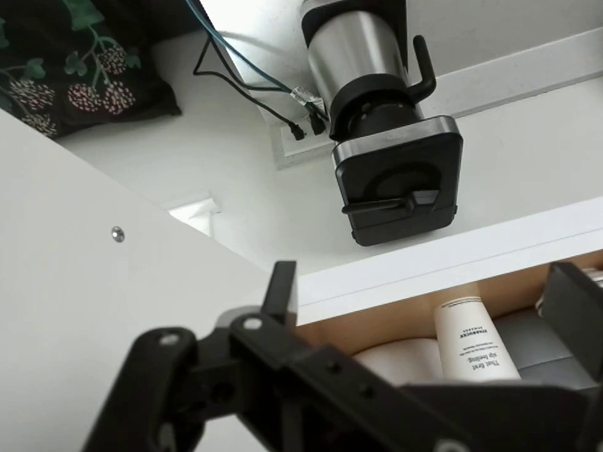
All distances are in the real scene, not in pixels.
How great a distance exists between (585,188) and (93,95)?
3.351ft

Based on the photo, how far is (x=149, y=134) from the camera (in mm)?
1140

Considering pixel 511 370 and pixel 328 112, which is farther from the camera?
pixel 328 112

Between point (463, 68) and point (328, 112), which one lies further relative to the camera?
point (463, 68)

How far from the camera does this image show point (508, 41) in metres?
0.886

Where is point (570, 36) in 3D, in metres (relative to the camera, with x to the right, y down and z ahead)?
(0.546, -0.386, 0.904)

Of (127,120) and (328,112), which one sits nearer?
(328,112)

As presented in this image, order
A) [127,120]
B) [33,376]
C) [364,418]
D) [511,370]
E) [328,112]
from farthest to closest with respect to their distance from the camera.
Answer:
[127,120]
[328,112]
[511,370]
[33,376]
[364,418]

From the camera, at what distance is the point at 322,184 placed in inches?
37.83

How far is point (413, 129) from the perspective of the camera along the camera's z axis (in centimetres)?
59.8

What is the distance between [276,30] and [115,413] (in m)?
0.782

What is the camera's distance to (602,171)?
0.806 m

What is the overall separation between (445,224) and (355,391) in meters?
0.739

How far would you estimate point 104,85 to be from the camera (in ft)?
3.423

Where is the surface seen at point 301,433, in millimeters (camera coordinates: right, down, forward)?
(0, 45, 100)

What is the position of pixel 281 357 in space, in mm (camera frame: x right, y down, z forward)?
(-4, 28, 97)

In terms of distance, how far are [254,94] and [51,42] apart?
19.54 inches

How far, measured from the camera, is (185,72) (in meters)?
1.187

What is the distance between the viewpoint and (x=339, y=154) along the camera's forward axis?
0.611 m

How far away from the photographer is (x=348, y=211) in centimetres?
68.8

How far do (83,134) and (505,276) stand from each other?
108.4 cm

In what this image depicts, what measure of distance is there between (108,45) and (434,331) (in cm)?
91.1

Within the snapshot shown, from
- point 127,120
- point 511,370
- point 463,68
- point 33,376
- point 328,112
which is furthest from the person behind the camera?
point 127,120
